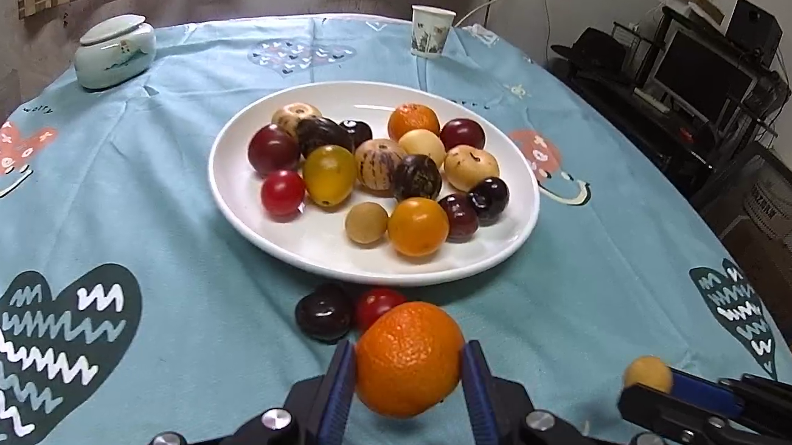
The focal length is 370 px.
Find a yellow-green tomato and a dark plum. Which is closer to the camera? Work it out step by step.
Yellow-green tomato: at (330, 175), depth ≈ 24.3 cm
Dark plum: at (323, 313), depth ≈ 19.1 cm
Compare the depths: 19.1 < 24.3
Closer to the camera: dark plum
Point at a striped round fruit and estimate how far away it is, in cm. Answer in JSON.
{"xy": [380, 165], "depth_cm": 25.8}
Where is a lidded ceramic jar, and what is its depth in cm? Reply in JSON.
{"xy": [114, 52], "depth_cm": 33.2}
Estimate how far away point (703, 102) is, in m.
1.007
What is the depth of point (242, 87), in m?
0.389
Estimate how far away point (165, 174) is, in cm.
26.3
